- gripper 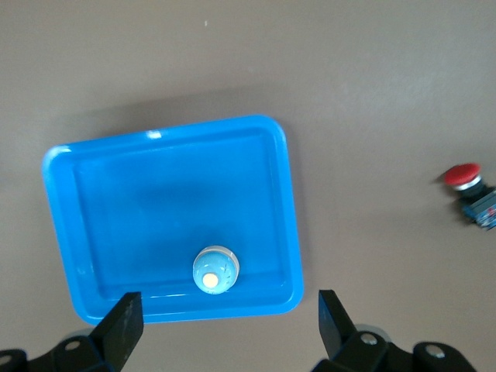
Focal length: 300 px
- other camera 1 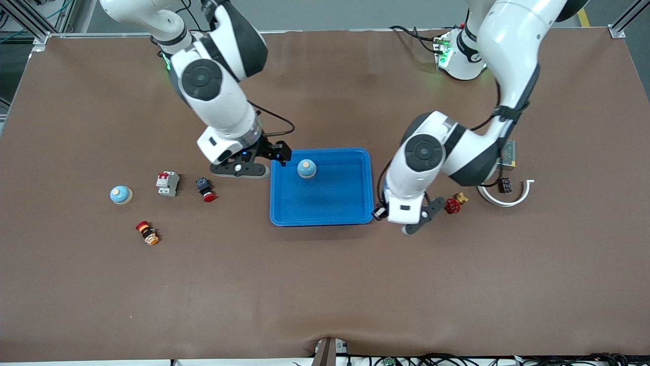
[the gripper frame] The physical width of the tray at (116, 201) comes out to 31.9cm.
